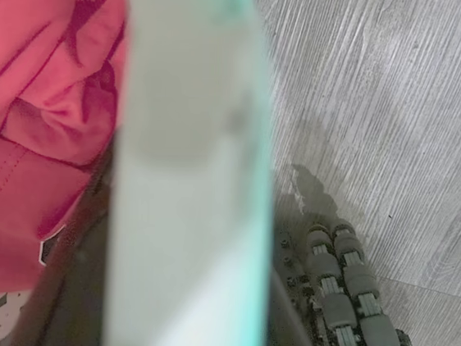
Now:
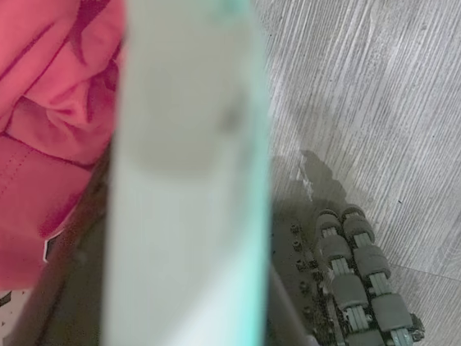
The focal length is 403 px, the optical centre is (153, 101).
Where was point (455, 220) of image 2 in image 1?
[444, 235]
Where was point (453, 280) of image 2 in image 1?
[441, 294]
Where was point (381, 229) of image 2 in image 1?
[371, 242]
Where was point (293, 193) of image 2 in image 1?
[284, 206]
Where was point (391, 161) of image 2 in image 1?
[382, 177]
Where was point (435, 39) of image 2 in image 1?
[427, 58]
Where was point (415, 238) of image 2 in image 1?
[404, 251]
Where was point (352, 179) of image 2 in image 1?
[343, 193]
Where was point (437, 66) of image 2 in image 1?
[428, 84]
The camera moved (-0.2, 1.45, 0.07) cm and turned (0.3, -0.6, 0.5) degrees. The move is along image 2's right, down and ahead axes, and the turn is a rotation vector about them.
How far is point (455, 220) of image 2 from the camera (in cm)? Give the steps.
In image 1: (444, 235)
Lens distortion: too large to triangulate
Estimated depth ≈ 36.0 cm
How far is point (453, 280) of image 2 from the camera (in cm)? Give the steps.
In image 1: (441, 294)
Lens distortion: too large to triangulate
Estimated depth ≈ 37.6 cm
